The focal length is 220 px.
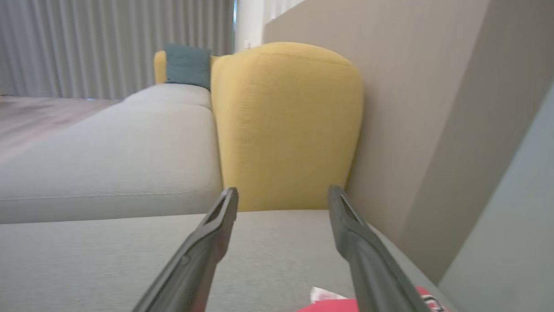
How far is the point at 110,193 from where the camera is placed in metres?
0.48

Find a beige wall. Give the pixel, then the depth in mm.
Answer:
(419,109), 401 mm

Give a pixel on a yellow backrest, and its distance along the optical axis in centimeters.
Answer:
(283, 127), 46.1 centimeters

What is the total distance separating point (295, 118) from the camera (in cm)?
46.0

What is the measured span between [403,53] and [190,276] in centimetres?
52.2

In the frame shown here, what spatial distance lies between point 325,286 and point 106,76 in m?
3.82

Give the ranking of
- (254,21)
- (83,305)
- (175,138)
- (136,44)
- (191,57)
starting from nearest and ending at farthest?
(83,305), (175,138), (254,21), (191,57), (136,44)

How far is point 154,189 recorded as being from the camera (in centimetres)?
50.9

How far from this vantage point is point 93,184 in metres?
0.48

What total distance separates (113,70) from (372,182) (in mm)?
3677

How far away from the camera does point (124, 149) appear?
0.63 m

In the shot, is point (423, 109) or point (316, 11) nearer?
point (423, 109)

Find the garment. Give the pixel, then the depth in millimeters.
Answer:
(324, 309), 189 millimeters

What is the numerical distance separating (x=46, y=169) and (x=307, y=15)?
95.0 cm

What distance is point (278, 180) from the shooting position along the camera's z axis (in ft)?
1.63

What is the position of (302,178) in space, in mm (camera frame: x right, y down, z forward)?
(60, 52, 513)

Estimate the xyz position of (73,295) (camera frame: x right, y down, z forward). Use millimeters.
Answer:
(-212, 145, 212)

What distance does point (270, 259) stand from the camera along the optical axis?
0.30 meters

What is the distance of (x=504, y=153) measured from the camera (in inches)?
16.68

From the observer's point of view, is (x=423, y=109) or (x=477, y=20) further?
(x=423, y=109)
